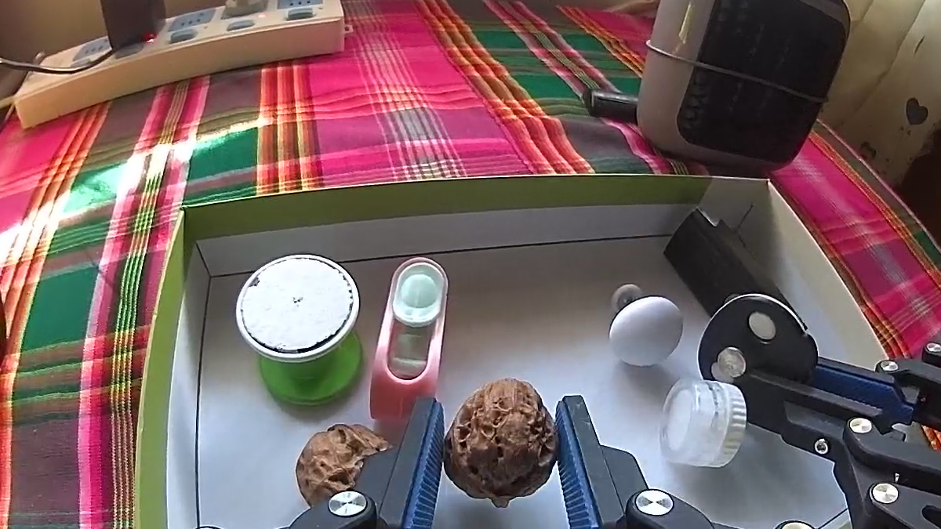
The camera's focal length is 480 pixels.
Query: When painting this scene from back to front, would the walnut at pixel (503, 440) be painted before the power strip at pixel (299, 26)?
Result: no
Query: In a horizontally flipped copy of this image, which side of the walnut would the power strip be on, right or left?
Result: right
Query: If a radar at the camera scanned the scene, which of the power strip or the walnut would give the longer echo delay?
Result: the power strip
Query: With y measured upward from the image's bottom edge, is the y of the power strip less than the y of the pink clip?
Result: no
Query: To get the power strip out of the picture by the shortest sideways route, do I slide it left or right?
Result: left
